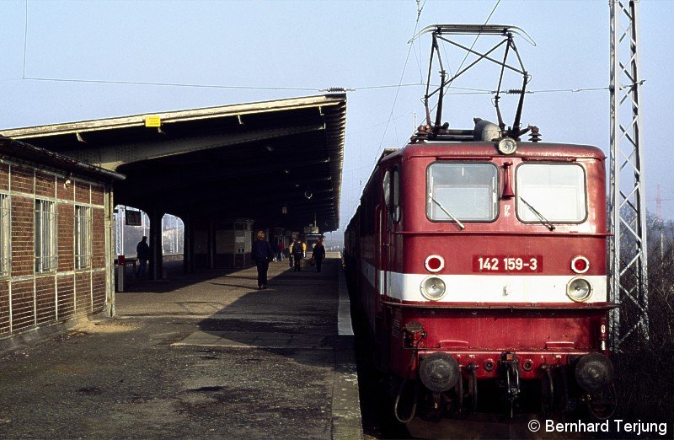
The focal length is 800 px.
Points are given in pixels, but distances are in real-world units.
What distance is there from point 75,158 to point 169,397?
37.1ft

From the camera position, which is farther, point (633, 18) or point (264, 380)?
point (633, 18)

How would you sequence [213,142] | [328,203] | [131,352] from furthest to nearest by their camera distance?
[328,203] → [213,142] → [131,352]

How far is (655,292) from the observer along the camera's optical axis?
12.5 m

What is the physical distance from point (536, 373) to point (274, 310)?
33.7 ft

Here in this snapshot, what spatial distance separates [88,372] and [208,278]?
22060 millimetres

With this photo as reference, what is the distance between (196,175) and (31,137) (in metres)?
8.65

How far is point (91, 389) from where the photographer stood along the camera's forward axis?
839 centimetres

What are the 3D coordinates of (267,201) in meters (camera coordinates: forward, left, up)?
(40.25, 3.49, 0.95)

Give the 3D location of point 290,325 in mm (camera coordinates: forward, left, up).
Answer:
(14430, 843, -1905)

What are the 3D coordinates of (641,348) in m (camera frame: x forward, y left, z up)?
(11.29, -4.29, -1.81)

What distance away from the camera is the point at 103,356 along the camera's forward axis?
35.0ft

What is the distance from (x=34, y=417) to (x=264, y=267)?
657 inches

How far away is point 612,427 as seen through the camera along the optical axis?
873cm

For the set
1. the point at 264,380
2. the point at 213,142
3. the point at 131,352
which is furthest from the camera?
the point at 213,142

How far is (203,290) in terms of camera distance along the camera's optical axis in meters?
24.2

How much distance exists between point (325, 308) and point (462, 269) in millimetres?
10658

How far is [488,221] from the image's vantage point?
25.6ft

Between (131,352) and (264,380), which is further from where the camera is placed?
(131,352)

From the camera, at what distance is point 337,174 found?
1304 inches

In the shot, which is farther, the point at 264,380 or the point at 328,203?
the point at 328,203

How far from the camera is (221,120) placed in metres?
18.4

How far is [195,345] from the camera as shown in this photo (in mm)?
11742
